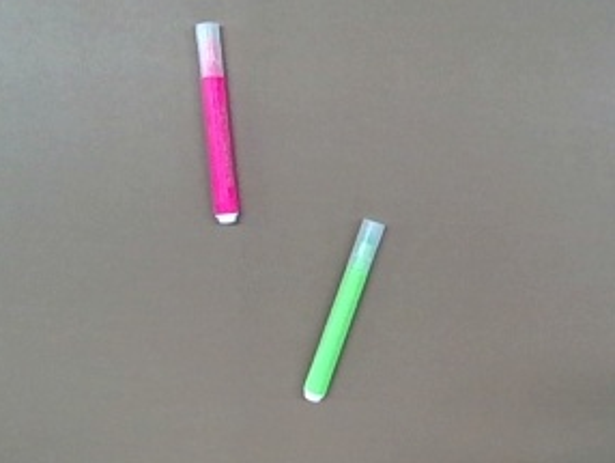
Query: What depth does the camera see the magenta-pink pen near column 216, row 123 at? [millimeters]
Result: roughly 564 mm
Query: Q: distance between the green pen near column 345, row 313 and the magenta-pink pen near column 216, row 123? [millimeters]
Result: roughly 155 mm
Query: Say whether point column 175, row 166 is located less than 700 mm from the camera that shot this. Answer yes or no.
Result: yes
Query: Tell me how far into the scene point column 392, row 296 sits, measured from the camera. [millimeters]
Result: roughly 578 mm
